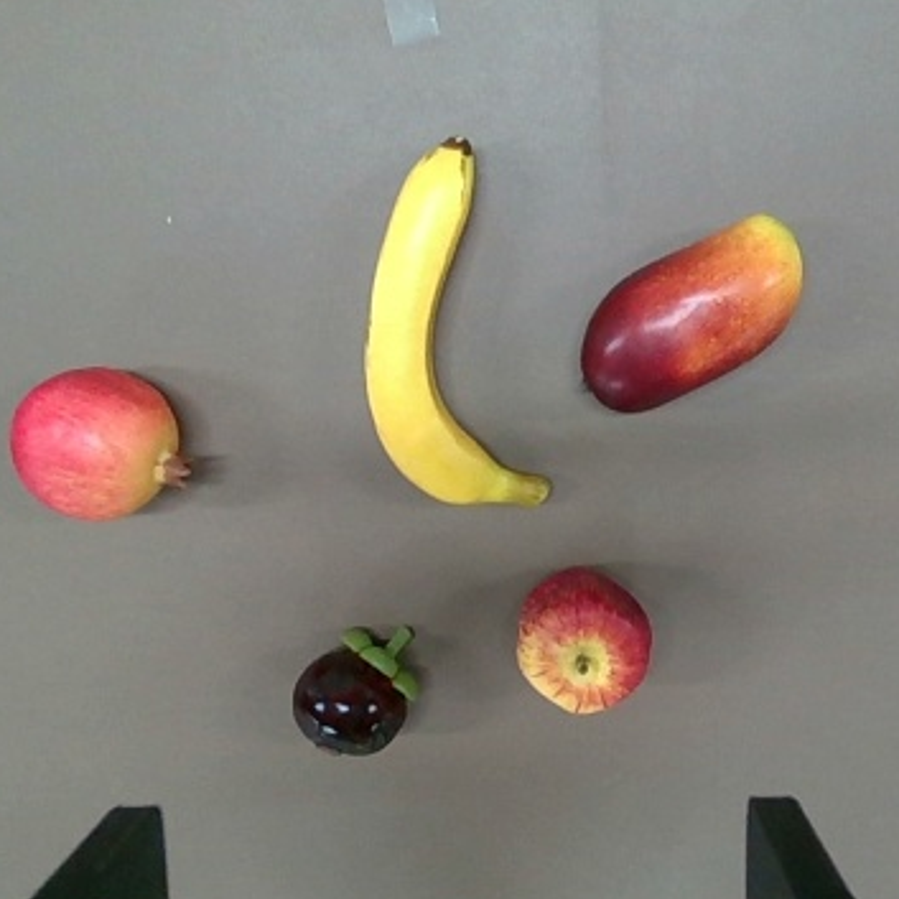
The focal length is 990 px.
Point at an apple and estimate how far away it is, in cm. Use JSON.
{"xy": [581, 625], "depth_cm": 50.8}
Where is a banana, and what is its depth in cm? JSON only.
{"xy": [429, 446], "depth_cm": 50.3}
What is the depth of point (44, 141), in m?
0.505
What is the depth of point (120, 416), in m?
0.482
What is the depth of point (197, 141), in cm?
50.3
